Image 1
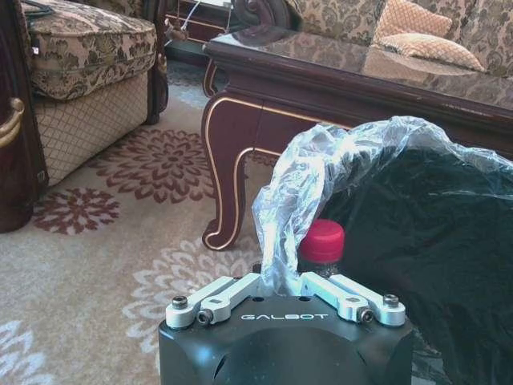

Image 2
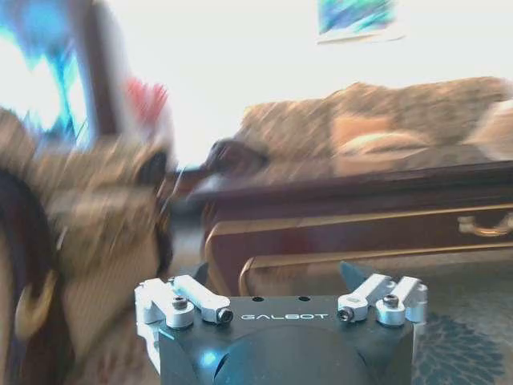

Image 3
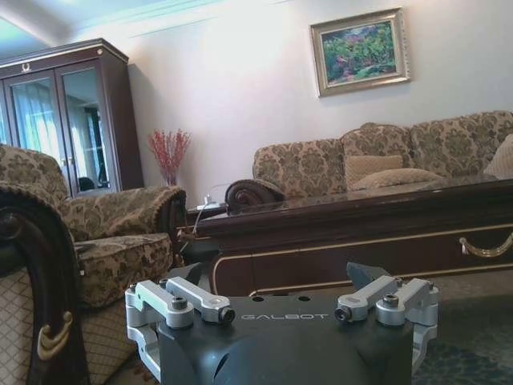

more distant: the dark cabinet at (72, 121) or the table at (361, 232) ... the dark cabinet
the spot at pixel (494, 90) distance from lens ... 264.6 centimeters
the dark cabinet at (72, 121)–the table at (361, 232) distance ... 289.6 centimeters
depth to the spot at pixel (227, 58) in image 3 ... 298.7 centimeters
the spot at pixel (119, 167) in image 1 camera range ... 110.7 centimeters
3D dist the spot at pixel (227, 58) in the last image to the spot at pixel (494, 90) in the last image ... 235.1 centimeters
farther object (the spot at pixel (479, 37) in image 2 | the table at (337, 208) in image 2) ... the spot at pixel (479, 37) in image 2
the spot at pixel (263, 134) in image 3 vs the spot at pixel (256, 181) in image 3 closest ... the spot at pixel (256, 181) in image 3
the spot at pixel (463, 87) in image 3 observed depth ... 268.4 centimeters
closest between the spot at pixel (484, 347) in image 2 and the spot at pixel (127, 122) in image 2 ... the spot at pixel (484, 347) in image 2
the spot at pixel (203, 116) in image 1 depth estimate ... 67.5 centimeters
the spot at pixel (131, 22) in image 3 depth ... 312.2 centimeters
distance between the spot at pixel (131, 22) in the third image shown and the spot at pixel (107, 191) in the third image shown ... 172.9 centimeters
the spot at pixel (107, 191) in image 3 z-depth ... 274.2 centimeters
